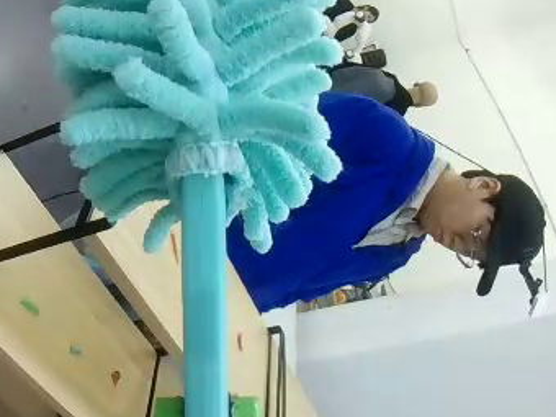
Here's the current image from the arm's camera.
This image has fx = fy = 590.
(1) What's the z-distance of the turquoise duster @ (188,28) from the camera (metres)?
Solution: 0.12 m
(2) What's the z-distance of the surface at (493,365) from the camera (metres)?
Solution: 2.32 m
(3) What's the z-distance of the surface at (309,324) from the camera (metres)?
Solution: 2.44 m
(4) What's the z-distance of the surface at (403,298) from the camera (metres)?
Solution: 2.36 m
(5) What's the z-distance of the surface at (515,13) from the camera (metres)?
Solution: 3.44 m
